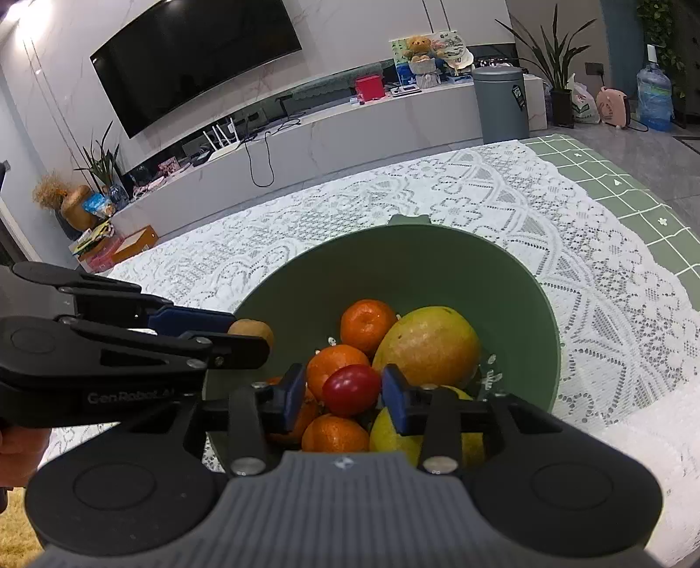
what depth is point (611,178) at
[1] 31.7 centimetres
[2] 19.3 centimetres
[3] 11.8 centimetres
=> 1
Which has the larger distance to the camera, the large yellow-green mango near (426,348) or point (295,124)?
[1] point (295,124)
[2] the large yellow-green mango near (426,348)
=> 1
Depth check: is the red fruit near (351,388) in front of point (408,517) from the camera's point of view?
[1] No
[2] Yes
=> 1
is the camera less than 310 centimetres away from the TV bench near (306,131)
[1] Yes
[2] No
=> 1
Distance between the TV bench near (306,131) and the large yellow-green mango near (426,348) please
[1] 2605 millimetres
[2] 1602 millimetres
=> 2
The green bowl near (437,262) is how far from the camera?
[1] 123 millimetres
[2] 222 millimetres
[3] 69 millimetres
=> 2
